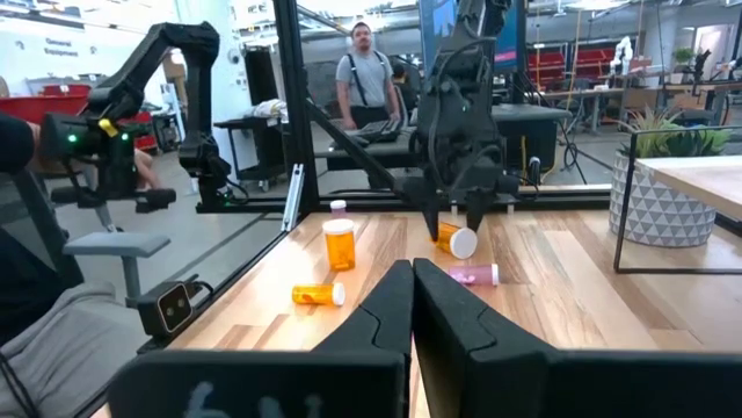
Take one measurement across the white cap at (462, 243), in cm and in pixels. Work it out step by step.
Real span ≈ 4.7 cm
Edge pixels: (453, 254), (474, 232)
Apparent span = sqrt((474 - 453)^2 + (254 - 232)^2) = 30 px
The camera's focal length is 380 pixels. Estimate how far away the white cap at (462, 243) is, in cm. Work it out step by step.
Distance = focal length * real span / apparent span = 380 * 4.7 / 30 = 59.5 cm
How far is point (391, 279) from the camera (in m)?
0.089
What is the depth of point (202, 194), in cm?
87.0
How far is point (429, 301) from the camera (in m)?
0.080
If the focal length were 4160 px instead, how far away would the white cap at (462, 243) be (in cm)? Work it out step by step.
Distance = focal length * real span / apparent span = 4160 * 4.7 / 30 = 651.7 cm
